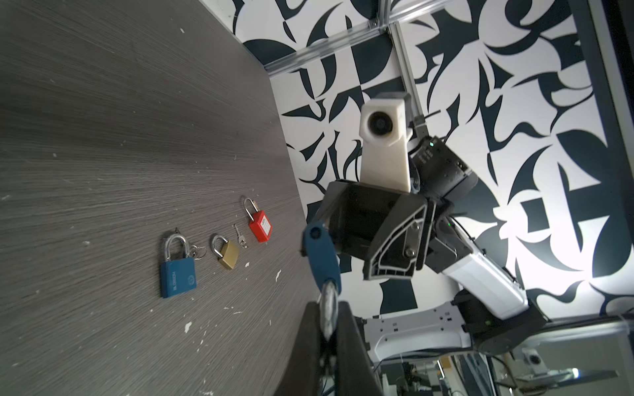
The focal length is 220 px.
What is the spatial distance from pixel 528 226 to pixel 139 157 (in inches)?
38.00

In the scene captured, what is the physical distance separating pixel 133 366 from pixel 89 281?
0.266 feet

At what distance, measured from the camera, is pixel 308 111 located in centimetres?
80.6

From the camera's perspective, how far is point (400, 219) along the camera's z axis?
17.2 centimetres

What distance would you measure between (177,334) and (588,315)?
3.534 feet

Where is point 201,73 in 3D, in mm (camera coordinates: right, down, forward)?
(-223, -194, 397)

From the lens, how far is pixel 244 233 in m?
0.402

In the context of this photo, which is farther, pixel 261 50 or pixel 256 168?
pixel 261 50

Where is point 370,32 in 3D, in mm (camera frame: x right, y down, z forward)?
(150, -488, 734)

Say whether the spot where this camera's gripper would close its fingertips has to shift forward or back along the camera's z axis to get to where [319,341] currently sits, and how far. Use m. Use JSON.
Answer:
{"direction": "back", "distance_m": 0.022}

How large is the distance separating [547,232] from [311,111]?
0.844 m

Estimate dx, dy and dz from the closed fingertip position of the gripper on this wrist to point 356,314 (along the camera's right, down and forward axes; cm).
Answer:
(11.7, 38.1, 71.9)

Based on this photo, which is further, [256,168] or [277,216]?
[277,216]

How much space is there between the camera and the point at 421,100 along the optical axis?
73.4 cm

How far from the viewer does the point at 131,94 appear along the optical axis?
25.7cm

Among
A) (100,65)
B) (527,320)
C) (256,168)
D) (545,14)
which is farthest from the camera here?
(545,14)

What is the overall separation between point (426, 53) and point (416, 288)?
2.427ft

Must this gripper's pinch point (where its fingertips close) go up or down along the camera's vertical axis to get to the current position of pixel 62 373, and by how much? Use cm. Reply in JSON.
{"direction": "down", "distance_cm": 7.0}

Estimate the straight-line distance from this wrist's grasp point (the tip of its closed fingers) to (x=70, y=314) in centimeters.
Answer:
20.7

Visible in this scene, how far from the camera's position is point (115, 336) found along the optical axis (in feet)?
0.618

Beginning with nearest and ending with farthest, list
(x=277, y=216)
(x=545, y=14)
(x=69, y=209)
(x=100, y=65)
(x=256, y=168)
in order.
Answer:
(x=69, y=209) < (x=100, y=65) < (x=256, y=168) < (x=277, y=216) < (x=545, y=14)

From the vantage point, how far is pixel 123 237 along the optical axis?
0.212 meters

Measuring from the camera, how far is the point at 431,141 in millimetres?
268

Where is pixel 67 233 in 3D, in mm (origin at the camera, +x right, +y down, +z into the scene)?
(-204, 33, 175)

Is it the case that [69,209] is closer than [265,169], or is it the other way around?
[69,209]

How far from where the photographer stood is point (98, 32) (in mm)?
238

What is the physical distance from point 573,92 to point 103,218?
108.4 centimetres
